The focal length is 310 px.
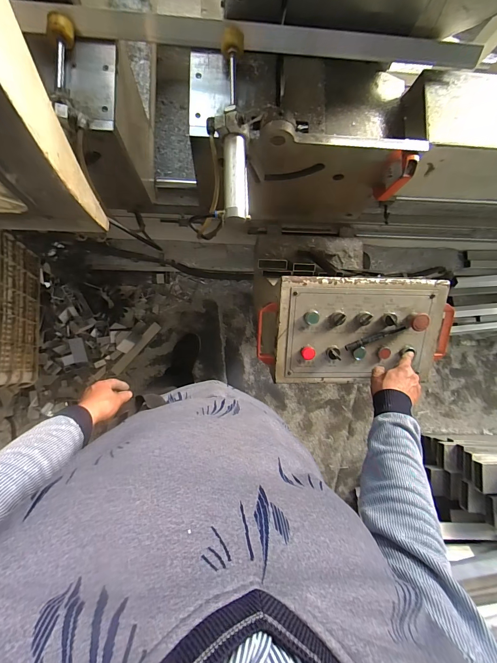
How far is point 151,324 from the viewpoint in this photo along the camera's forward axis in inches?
52.47

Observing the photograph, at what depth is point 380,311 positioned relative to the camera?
0.646m

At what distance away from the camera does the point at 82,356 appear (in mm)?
1205

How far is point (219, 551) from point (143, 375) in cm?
122.3

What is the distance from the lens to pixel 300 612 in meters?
0.160

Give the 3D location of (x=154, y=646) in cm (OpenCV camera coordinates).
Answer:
(-4.0, 13.4, 13.4)

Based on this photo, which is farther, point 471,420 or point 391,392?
point 471,420

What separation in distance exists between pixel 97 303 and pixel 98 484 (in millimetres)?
1097

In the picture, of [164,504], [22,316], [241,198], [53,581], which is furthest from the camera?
[22,316]

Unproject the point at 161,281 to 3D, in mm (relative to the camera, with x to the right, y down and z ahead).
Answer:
(-360, -206, 1303)

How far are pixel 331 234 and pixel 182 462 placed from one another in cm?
91.3

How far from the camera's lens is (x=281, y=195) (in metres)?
0.905

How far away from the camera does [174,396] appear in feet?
1.552

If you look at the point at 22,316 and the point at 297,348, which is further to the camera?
the point at 22,316

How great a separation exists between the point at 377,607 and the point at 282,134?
2.028 feet

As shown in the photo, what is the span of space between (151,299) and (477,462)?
4.415ft

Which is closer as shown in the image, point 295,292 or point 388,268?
point 295,292

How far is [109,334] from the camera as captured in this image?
1.259m

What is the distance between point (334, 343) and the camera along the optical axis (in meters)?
0.661

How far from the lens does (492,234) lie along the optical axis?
117.5cm

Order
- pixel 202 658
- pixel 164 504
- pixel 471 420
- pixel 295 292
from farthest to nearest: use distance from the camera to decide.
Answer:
1. pixel 471 420
2. pixel 295 292
3. pixel 164 504
4. pixel 202 658

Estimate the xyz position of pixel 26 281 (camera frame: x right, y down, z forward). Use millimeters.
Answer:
(-698, -158, 987)

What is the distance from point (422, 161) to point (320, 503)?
2.402 ft
